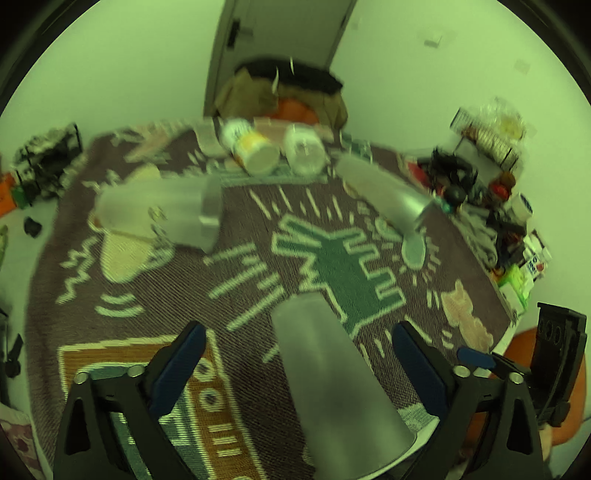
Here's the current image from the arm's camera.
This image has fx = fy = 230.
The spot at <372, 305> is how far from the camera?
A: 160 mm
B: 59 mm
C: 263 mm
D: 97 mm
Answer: C: 263 mm
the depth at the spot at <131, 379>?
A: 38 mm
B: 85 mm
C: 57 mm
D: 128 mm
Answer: C: 57 mm
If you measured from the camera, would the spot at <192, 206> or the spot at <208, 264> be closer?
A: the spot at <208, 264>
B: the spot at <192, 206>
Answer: B: the spot at <192, 206>
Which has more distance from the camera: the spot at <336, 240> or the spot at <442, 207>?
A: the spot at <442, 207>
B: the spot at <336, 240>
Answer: A: the spot at <442, 207>
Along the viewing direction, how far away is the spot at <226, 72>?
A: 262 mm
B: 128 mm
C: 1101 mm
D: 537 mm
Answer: C: 1101 mm
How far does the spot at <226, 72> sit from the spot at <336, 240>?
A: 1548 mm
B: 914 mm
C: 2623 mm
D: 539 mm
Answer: A: 1548 mm
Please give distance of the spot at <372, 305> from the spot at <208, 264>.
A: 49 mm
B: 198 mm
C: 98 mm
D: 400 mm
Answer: B: 198 mm
